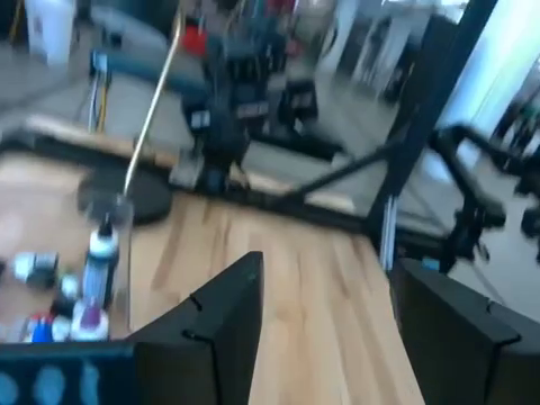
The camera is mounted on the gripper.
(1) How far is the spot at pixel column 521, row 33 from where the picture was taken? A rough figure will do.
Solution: Approx. 259cm.
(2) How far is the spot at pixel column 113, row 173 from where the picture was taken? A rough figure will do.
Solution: Approx. 66cm.
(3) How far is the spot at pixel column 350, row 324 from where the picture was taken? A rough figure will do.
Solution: Approx. 53cm.
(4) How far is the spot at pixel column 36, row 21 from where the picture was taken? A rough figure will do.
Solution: Approx. 320cm.
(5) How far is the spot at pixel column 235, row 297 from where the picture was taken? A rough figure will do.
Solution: Approx. 8cm.
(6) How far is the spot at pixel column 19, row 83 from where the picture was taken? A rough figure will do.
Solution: Approx. 295cm.
